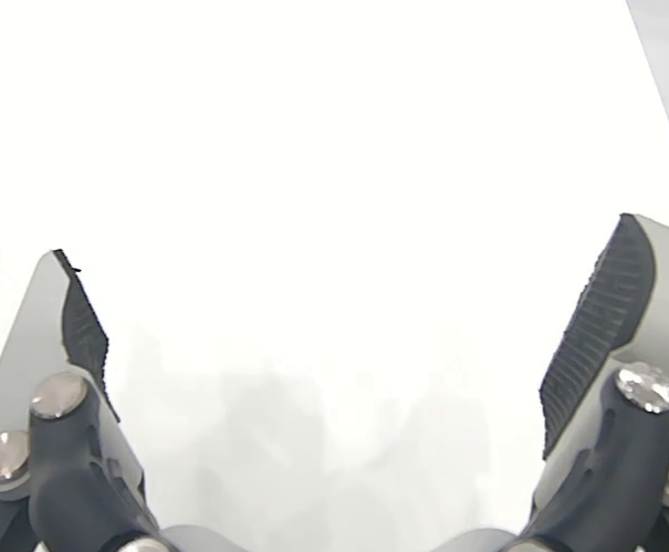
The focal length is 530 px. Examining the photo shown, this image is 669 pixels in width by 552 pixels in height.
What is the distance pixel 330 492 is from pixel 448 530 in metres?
0.04

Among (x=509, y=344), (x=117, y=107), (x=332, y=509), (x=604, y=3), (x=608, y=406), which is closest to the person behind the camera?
(x=608, y=406)

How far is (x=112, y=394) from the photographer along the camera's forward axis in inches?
7.51

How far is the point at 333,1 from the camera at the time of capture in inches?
11.18

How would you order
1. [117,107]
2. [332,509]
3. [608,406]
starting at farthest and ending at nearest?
[117,107]
[332,509]
[608,406]

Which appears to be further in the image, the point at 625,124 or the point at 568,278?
the point at 625,124

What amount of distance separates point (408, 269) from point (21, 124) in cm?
17.9

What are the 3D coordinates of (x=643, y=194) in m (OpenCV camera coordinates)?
(0.148, -0.037, 0.249)

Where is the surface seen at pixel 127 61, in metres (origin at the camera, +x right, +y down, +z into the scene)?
(-0.103, -0.102, 0.250)

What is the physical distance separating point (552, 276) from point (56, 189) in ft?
0.68

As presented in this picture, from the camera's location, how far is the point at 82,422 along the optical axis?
79mm

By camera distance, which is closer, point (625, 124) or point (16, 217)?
point (16, 217)

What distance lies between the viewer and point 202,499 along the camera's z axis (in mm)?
181

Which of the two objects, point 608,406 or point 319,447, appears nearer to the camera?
point 608,406

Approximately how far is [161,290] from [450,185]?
0.13 metres

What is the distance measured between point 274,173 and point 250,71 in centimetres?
6.2

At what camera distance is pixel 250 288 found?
211mm

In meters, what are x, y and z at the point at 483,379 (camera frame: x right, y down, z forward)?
(0.054, 0.039, 0.205)

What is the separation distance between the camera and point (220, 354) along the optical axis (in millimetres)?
200

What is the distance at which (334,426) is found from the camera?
194mm

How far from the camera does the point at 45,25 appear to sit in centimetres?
25.5

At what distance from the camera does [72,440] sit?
78mm

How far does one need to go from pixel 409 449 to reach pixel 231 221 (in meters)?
0.11
